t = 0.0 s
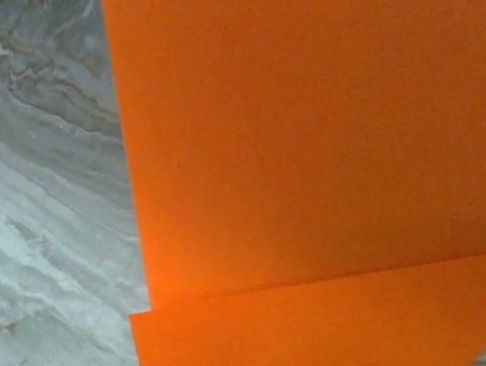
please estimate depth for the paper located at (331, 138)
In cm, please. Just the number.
12.2
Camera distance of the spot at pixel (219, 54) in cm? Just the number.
13.5
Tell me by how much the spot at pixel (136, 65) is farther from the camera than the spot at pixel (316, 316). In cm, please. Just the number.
2.9
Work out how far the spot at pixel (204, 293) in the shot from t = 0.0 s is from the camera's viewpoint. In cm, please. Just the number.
13.2
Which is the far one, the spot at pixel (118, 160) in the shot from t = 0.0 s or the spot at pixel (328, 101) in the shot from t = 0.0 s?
spot at pixel (118, 160) in the shot from t = 0.0 s
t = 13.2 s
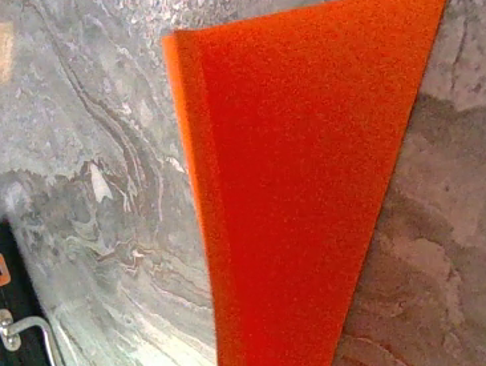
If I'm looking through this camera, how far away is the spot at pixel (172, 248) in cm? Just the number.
18.7
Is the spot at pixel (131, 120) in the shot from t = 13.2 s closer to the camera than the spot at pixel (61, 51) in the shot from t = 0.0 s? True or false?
false
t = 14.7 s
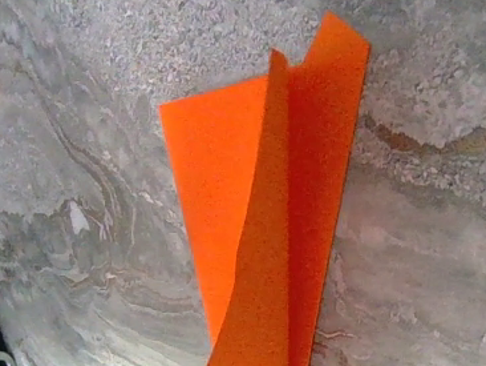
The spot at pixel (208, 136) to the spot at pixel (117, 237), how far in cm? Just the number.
9.5
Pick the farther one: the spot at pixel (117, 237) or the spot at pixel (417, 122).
spot at pixel (117, 237)
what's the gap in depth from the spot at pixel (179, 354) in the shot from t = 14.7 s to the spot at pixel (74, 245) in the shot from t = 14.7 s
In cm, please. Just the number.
6.3
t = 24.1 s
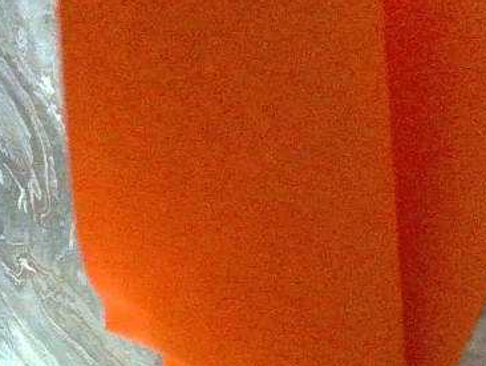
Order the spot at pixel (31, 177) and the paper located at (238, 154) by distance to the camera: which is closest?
paper located at (238, 154)
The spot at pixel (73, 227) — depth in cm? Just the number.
13.0
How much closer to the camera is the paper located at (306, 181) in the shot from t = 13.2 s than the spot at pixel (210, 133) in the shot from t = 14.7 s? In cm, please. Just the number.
7.1
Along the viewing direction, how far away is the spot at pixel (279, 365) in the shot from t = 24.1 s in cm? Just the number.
8.0
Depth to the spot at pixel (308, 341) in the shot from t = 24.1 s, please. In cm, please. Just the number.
7.5
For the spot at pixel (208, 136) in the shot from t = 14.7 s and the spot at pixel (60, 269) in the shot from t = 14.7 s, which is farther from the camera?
spot at pixel (60, 269) in the shot from t = 14.7 s
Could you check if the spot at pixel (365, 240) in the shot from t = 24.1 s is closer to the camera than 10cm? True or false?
true
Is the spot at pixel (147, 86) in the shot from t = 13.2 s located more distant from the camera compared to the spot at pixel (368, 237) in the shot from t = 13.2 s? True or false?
true
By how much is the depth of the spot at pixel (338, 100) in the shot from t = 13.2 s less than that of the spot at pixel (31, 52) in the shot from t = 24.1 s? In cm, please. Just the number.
3.6
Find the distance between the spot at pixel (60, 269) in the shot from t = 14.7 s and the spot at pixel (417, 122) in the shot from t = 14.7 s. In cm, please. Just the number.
25.2
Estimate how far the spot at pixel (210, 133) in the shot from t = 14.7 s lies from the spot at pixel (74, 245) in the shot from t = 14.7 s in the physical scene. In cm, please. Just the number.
14.9
